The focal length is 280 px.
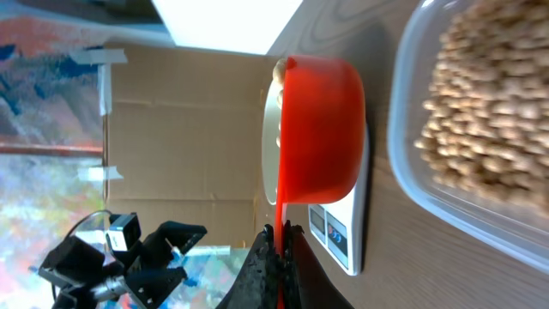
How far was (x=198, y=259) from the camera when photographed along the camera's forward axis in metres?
1.179

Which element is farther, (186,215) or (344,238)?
(186,215)

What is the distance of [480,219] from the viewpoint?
113 mm

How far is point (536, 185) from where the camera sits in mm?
109

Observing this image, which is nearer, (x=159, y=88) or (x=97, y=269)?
(x=97, y=269)

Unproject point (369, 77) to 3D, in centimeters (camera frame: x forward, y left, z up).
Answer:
(33.3, -11.7, 9.0)

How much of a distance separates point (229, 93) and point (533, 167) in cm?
107.8

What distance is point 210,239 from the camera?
117.1 cm

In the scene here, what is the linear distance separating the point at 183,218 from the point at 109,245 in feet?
2.464

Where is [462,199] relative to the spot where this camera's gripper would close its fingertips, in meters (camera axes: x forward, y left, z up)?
(0.032, -0.088, 0.014)

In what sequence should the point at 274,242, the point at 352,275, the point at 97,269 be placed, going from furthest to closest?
the point at 97,269 > the point at 352,275 > the point at 274,242

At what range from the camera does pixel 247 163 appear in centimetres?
116.5

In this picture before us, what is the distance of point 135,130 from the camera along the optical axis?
1076 mm

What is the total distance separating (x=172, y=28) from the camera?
0.912m

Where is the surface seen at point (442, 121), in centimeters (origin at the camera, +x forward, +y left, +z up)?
(14.9, -9.2, 1.7)

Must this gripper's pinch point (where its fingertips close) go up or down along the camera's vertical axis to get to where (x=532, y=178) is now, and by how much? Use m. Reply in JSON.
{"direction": "up", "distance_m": 0.025}

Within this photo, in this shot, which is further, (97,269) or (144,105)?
(144,105)

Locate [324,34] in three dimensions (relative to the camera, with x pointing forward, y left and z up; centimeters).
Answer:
(48.2, -9.2, 20.5)

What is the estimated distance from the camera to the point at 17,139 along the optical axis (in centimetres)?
102.3

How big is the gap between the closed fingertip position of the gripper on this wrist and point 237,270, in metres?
1.229

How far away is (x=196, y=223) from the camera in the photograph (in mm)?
1152

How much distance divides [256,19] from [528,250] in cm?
78.8

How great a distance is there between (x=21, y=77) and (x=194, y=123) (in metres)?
0.628

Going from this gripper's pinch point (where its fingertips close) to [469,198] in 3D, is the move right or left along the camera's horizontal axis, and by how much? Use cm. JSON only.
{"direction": "right", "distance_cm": 9.0}

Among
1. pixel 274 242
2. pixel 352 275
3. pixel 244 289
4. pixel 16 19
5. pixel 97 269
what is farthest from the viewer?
pixel 16 19

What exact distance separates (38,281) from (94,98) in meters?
0.752

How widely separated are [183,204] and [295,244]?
113.3 centimetres
